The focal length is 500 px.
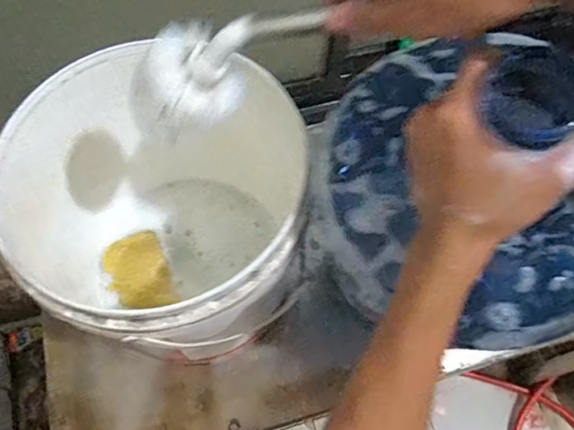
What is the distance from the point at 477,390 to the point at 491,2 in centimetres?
129.5

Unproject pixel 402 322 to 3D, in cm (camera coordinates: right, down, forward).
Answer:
(7.3, 6.8, 32.6)

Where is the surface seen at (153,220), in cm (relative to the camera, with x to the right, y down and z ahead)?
(-19.7, 0.8, 73.6)

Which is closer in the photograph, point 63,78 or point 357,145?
point 357,145

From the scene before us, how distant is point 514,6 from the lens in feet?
0.83

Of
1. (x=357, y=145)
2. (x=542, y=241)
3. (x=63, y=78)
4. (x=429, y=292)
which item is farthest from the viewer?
(x=63, y=78)

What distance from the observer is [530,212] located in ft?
1.01

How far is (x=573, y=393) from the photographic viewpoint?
1324 mm

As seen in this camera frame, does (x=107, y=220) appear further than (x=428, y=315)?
Yes

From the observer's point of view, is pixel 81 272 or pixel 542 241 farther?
pixel 81 272

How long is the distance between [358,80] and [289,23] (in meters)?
0.13

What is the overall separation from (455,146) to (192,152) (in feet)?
1.78

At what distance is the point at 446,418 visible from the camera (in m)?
1.37

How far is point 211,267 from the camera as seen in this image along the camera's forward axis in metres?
0.71

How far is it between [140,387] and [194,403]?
108 mm

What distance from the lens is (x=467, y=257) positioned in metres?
0.32

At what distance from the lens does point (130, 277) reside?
26.30 inches

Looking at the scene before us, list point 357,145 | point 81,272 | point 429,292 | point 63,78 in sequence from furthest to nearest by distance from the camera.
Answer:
1. point 81,272
2. point 63,78
3. point 357,145
4. point 429,292

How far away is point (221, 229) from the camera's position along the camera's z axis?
740mm

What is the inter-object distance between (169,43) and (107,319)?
0.23m

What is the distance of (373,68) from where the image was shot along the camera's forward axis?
0.44 m

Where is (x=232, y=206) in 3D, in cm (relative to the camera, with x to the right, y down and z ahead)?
(-8.3, -1.2, 76.1)

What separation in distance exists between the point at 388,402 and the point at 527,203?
0.497 feet
